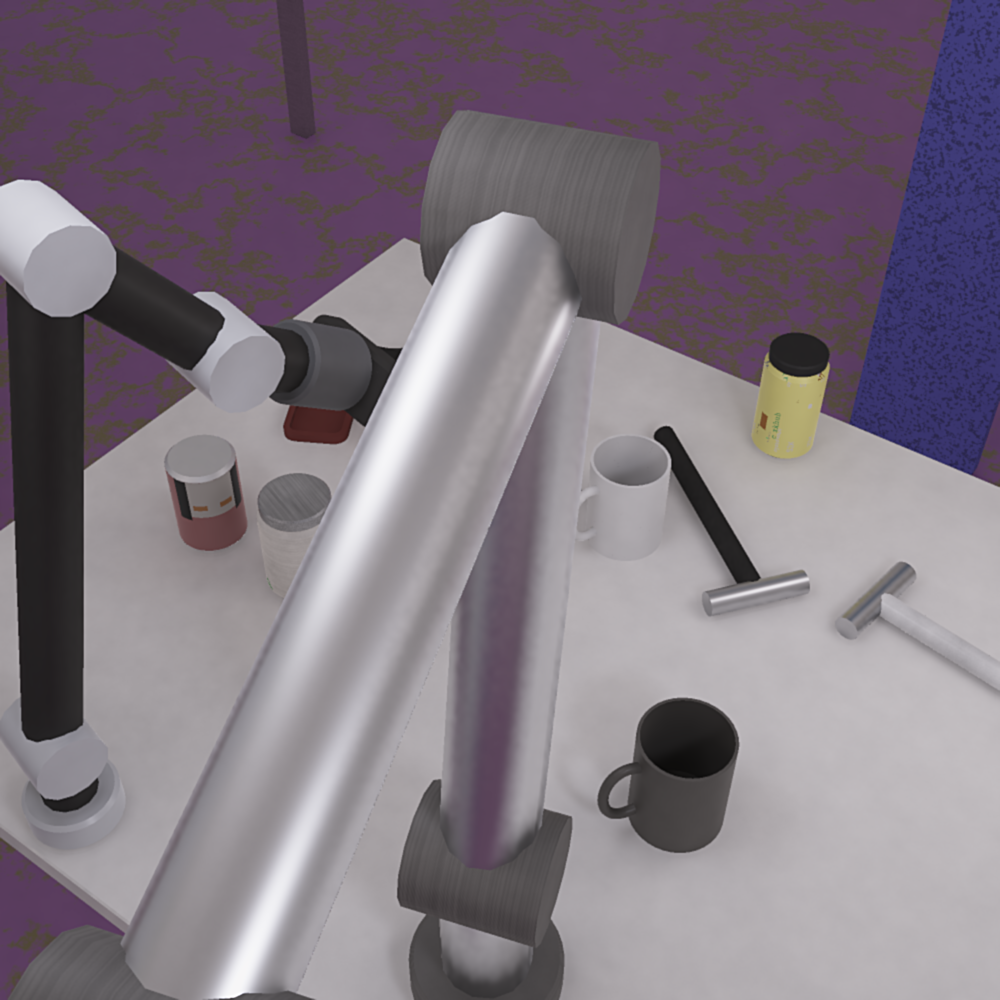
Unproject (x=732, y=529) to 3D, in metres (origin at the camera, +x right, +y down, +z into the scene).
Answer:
(0.252, 0.032, 1.486)

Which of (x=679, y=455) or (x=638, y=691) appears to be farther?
(x=679, y=455)

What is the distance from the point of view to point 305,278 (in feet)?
11.255

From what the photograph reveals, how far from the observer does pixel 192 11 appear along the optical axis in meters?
4.513

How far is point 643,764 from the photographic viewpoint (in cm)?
116.7

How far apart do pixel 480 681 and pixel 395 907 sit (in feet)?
1.299

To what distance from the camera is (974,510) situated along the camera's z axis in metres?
1.536

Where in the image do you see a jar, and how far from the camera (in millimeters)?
(790, 395), 1524 millimeters

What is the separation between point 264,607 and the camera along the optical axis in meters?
1.426

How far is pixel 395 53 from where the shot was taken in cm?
430.8

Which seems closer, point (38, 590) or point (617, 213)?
point (617, 213)

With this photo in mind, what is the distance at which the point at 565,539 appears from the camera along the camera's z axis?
2.701 ft

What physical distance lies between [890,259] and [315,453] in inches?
61.63

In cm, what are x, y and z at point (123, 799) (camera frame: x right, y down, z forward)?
(-34.1, 27.1, 124.3)

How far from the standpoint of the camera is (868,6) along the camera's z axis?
457.3 cm

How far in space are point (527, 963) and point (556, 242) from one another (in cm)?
63.5

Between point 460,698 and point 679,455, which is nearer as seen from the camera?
point 460,698

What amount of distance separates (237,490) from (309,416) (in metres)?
0.214
